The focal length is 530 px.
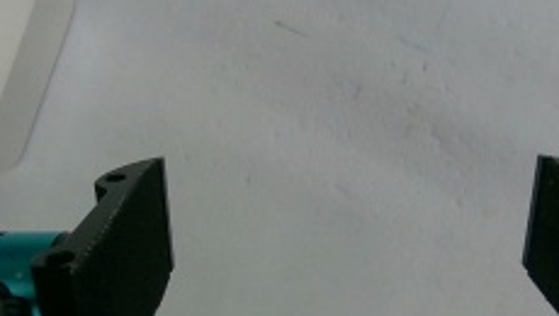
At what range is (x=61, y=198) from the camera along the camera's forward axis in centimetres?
23.9

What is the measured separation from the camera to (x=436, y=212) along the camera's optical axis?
22.3 cm

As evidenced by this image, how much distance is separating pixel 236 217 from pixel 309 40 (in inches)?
3.25

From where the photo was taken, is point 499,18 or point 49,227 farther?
point 49,227

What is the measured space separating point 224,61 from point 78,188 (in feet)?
0.28

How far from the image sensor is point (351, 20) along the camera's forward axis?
0.732 ft

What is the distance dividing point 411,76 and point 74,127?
14.9cm

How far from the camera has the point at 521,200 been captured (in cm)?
21.9

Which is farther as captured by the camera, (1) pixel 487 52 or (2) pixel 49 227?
(2) pixel 49 227

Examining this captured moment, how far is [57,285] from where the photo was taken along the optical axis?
68 mm

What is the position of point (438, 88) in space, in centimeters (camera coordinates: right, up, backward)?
(6.7, 2.9, -22.1)

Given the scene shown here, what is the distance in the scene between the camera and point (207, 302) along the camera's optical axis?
234 millimetres

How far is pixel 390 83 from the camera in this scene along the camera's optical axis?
0.730 feet

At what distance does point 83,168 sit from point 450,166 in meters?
0.16

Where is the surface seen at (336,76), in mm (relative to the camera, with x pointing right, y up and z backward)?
(25, 35, -225)

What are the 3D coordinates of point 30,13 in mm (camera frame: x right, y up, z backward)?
(-96, 56, -207)

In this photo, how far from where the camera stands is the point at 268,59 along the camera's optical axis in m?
0.23

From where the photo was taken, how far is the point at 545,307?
220 millimetres

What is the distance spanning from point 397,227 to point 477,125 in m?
0.06

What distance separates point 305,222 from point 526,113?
0.10 meters
